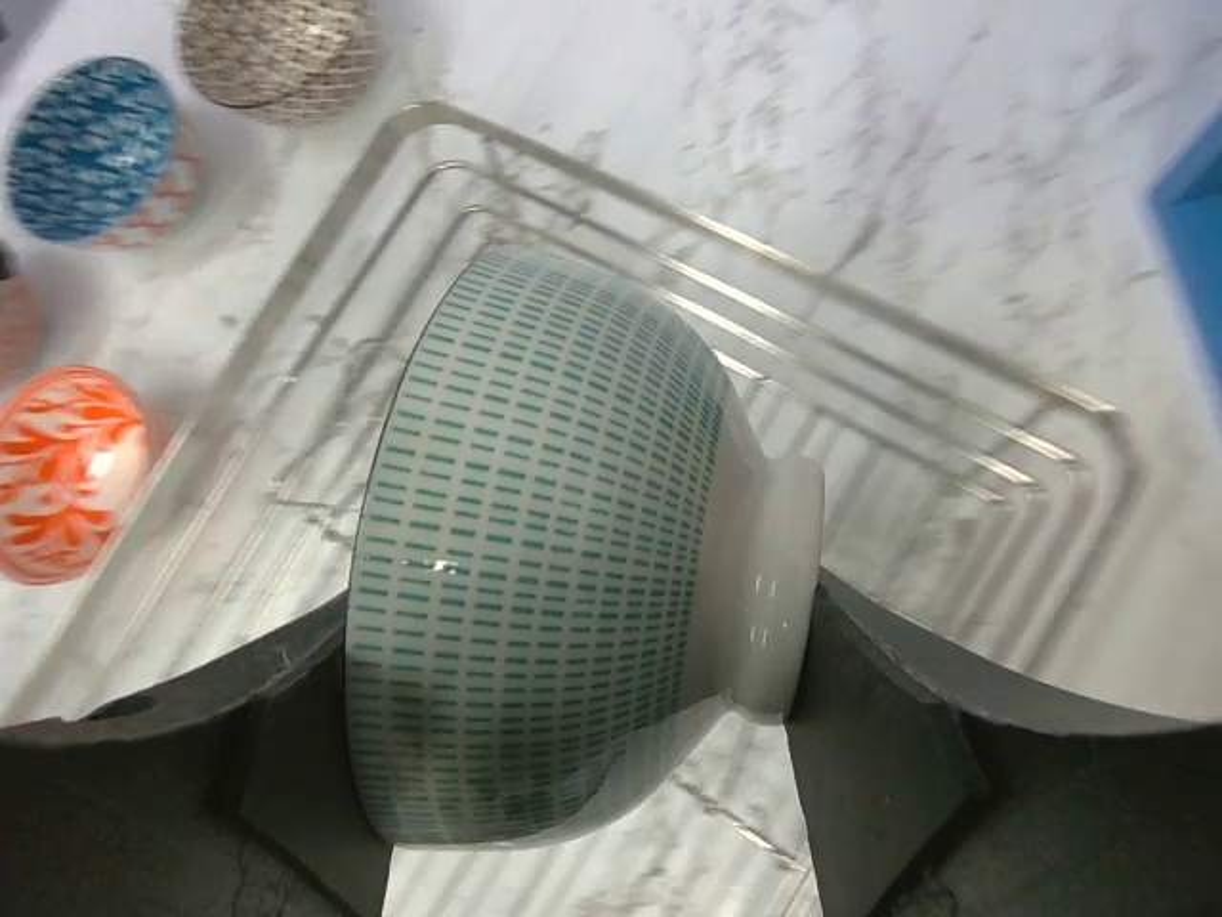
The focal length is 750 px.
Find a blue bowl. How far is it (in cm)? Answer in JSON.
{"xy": [86, 151], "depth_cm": 46.4}
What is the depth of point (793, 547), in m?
0.115
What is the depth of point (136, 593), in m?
0.425
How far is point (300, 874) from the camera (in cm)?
8.2
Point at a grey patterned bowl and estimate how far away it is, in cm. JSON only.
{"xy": [277, 46], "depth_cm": 45.7}
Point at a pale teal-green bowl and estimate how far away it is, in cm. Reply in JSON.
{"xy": [556, 575], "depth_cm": 9.5}
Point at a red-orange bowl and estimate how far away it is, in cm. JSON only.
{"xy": [67, 469], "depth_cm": 42.3}
